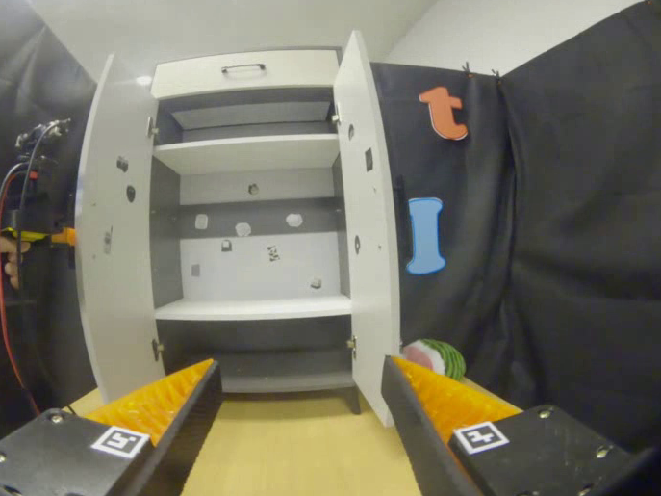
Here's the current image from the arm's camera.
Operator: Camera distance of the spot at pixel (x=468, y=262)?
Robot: 1086 mm.
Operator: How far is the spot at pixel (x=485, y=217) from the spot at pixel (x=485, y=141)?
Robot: 341 mm.
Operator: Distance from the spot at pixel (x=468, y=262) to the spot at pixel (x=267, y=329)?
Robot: 770 mm.
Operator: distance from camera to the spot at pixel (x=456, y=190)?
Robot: 1076 mm.
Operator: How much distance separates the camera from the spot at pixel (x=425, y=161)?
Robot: 1056 mm.
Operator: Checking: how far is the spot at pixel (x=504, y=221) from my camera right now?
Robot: 1090 mm.
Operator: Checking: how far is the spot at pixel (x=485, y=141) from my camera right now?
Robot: 1040 mm.
